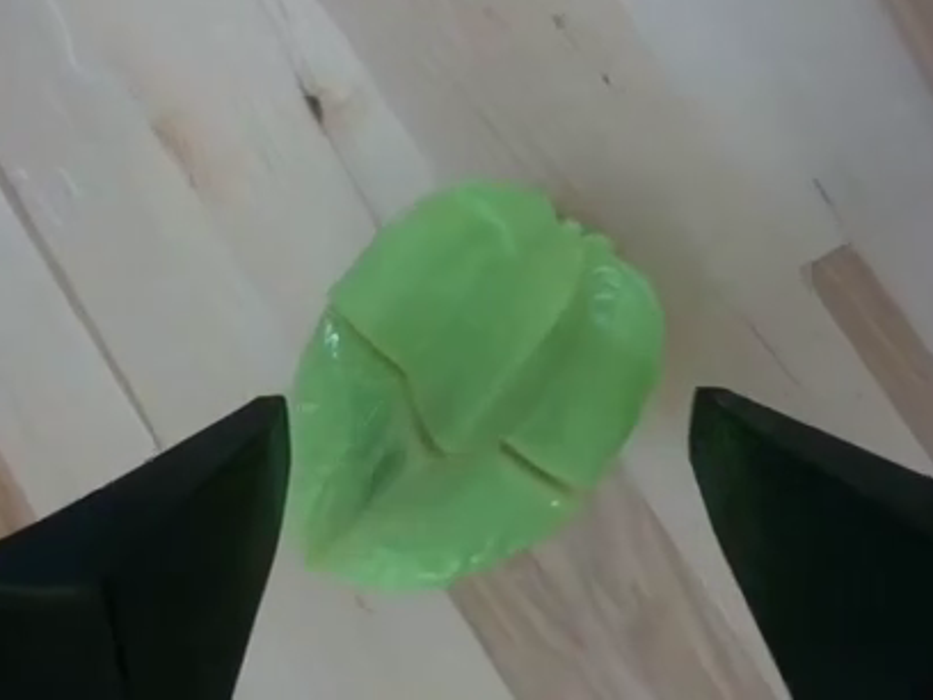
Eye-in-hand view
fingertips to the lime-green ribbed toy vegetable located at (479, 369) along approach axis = 6 millimeters
